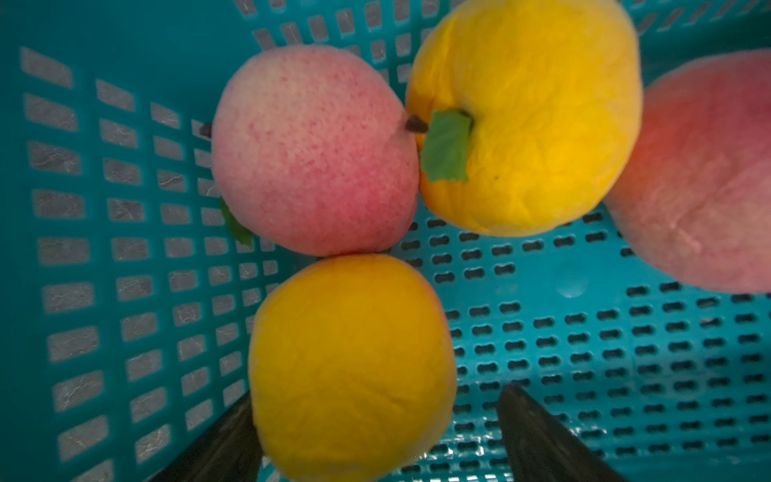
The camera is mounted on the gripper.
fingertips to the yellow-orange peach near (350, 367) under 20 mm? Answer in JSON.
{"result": false}
